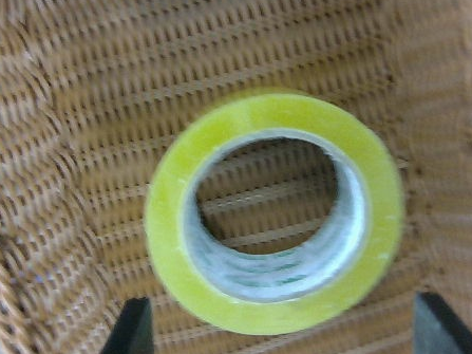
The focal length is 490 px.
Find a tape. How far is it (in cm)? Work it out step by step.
Location: (288, 291)
Edge pixels: (146, 229), (401, 197)
Apparent span = √((401 − 146)² + (229 − 197)²) = 257 px
True span ≈ 10.8 cm
Distance from the camera = focal length × true span / apparent span = 490 × 10.8 / 257 = 20.6 cm
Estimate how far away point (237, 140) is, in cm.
19.5
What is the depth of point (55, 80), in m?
0.235
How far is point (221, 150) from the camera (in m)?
0.195
